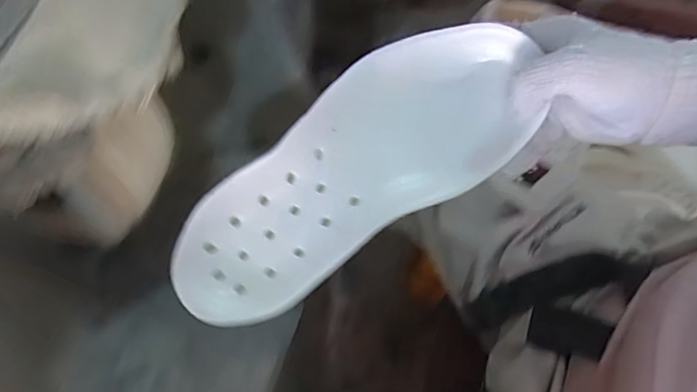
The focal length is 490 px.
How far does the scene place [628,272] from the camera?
0.413m

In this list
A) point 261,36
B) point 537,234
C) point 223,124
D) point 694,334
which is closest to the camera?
point 694,334

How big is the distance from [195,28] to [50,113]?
39.9cm

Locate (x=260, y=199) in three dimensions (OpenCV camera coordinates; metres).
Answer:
(-0.063, 0.002, 0.349)

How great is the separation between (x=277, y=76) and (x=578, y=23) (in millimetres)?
358

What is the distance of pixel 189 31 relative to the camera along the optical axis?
552mm

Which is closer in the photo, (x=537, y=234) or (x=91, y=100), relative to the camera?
(x=91, y=100)

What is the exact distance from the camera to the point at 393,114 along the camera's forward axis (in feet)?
1.182

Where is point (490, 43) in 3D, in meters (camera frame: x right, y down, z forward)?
(0.103, -0.111, 0.353)

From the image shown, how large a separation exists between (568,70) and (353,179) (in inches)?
6.24

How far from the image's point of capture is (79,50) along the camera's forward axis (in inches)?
7.49

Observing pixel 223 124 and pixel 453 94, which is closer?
pixel 453 94

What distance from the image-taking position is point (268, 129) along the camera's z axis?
72.8 cm

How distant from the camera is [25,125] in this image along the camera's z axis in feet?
0.590

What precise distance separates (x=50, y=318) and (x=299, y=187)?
1.355ft

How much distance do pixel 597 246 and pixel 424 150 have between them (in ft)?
0.665

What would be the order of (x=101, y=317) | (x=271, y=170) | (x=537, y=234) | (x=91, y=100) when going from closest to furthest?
1. (x=91, y=100)
2. (x=271, y=170)
3. (x=537, y=234)
4. (x=101, y=317)

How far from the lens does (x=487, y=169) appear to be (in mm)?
347

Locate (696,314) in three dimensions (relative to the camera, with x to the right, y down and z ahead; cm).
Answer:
(19.5, 6.6, 27.2)

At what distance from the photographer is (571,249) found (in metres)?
0.441

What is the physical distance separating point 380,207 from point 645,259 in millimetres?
250

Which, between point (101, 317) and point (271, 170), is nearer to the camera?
point (271, 170)

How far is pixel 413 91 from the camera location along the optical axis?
363 millimetres
